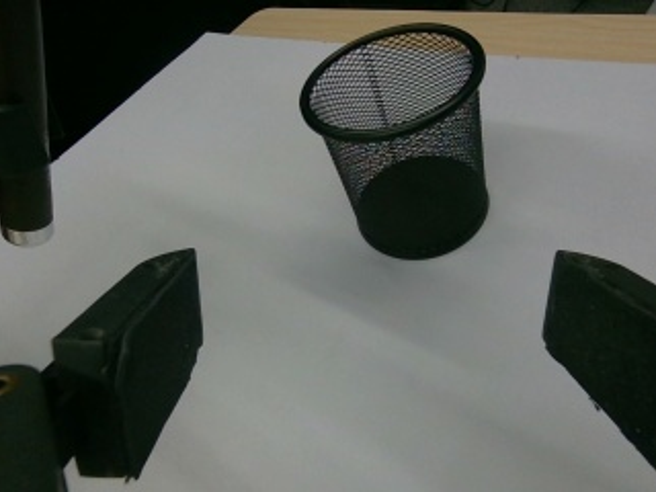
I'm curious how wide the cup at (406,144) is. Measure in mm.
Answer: Looks like 76 mm.
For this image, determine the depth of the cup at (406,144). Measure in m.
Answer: Approximately 0.195 m.
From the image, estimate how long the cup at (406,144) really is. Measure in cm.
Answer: It's about 12.7 cm long.
